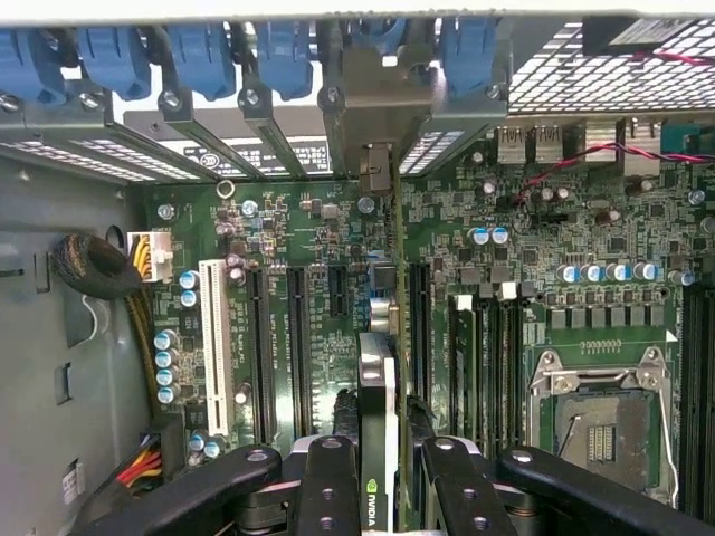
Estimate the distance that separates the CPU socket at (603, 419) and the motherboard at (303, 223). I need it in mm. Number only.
188
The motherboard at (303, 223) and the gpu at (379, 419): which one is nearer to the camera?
gpu
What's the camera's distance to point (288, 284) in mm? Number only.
221
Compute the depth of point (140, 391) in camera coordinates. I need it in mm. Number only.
218
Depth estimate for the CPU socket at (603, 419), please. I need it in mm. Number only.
230
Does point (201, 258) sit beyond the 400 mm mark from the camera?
no
